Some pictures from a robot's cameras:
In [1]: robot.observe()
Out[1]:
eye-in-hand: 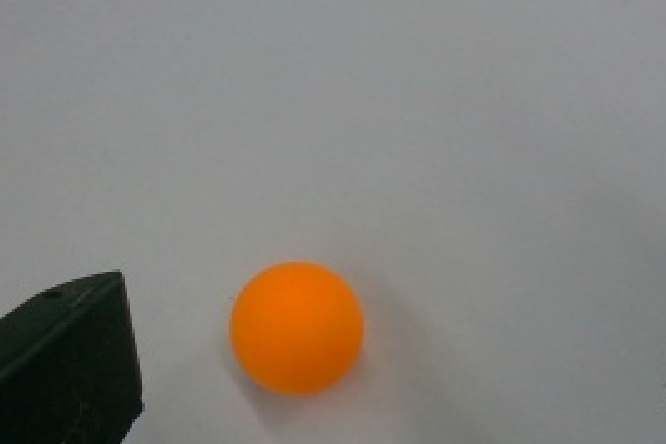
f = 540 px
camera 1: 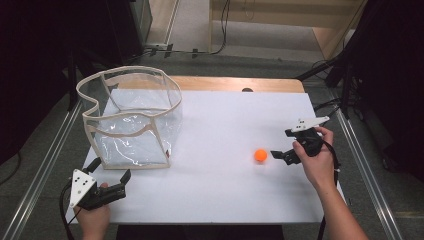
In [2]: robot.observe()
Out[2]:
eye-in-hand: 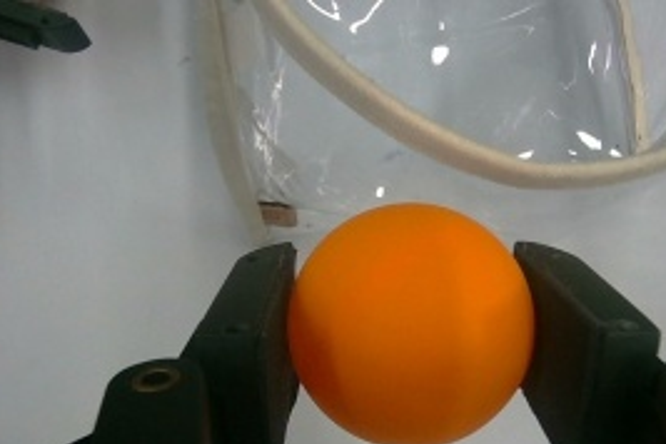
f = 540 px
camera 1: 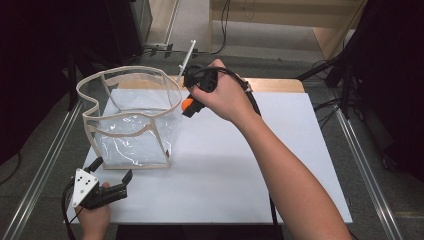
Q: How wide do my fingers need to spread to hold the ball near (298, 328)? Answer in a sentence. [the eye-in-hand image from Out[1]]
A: My estimate is 3.8 centimeters.
